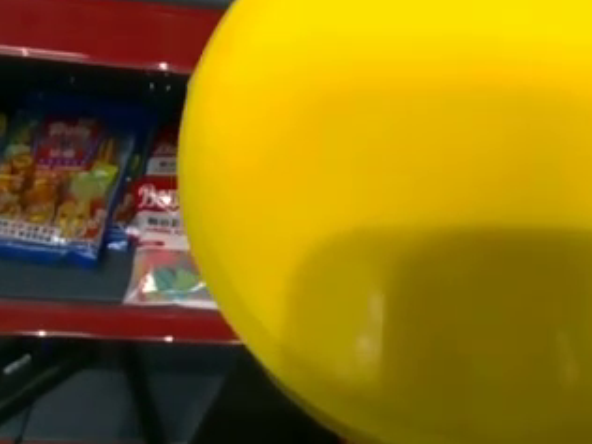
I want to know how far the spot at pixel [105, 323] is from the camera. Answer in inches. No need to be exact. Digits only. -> 30
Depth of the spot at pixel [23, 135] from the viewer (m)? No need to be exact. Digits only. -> 0.84
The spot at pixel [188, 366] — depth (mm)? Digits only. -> 1128
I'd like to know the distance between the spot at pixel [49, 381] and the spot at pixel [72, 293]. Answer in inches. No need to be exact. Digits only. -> 16
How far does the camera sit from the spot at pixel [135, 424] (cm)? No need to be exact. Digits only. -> 108
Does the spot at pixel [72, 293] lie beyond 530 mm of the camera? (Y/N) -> Y
